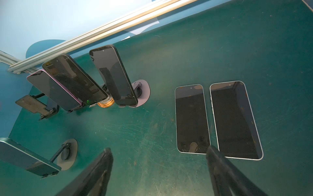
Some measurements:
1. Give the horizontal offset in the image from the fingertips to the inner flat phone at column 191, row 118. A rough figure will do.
right 8 centimetres
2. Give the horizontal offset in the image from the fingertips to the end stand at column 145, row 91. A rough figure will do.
left 3 centimetres
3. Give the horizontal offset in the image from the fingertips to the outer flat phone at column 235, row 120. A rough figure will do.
right 17 centimetres
